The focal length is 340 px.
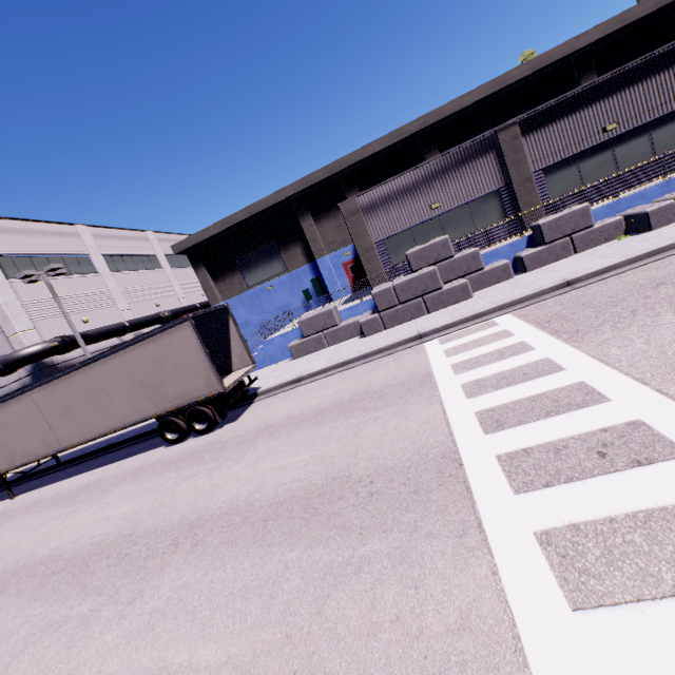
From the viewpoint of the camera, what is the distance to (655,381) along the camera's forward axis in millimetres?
5039

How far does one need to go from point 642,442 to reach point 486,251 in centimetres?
1329

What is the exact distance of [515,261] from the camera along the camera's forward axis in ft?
50.5

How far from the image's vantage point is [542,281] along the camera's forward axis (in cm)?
1223

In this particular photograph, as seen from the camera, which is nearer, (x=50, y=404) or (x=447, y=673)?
(x=447, y=673)

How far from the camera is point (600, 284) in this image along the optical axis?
401 inches

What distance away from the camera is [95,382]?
12148mm

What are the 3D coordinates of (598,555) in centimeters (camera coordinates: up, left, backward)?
(-200, -239, -309)

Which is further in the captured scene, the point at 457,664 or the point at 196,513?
the point at 196,513

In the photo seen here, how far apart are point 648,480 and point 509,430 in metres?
1.82

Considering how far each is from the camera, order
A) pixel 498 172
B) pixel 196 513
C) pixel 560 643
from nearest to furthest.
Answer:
pixel 560 643, pixel 196 513, pixel 498 172

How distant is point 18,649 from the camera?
16.8ft

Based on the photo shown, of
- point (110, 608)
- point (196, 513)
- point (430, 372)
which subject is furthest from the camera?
point (430, 372)

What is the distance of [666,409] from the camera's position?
4.43m

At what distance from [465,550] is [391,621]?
1056 millimetres

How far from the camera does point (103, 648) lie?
444cm

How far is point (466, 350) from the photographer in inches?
371

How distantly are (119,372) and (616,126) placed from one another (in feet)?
75.1

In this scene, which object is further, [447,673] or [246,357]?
[246,357]

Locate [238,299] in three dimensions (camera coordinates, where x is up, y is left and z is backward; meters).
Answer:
(3.29, 8.42, -28.81)

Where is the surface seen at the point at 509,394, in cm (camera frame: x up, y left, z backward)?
(-108, -323, -632)

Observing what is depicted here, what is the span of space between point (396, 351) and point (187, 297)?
31657 millimetres

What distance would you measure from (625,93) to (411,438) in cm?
1888
